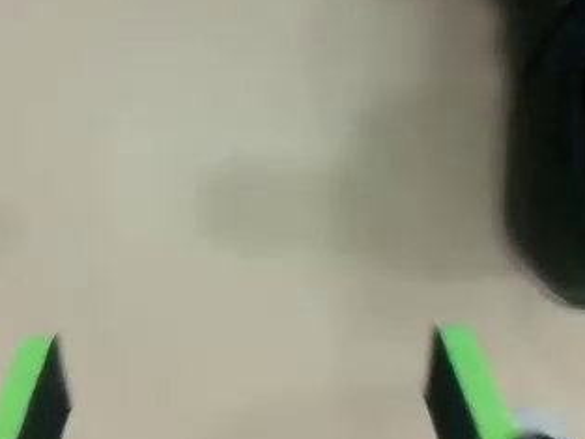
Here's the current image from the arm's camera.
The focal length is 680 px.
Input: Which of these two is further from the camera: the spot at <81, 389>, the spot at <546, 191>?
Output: spot at <81, 389>
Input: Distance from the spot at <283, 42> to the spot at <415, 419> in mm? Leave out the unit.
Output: 201
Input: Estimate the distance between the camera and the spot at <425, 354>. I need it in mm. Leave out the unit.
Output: 333
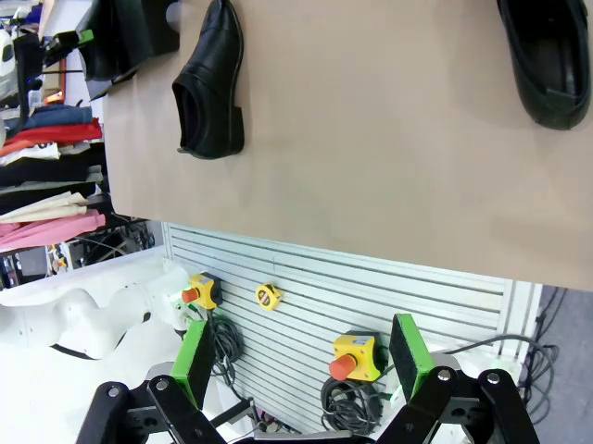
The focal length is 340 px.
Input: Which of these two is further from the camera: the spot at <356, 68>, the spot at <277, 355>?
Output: spot at <277, 355>
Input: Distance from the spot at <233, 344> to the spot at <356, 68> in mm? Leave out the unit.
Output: 782
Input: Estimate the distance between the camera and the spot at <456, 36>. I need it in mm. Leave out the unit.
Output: 281
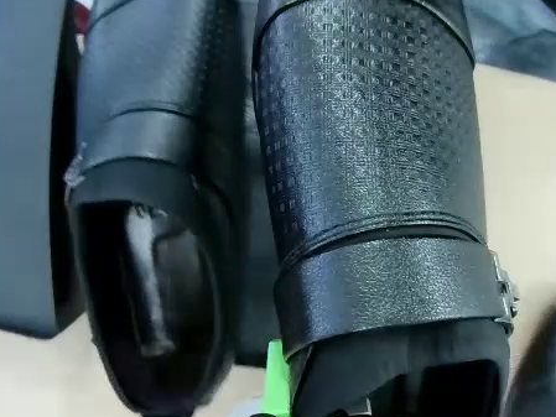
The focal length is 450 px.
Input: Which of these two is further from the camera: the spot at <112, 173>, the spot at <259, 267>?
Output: spot at <259, 267>
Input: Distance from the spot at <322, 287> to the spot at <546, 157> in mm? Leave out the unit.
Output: 330
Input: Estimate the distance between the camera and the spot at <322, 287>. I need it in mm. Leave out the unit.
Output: 105
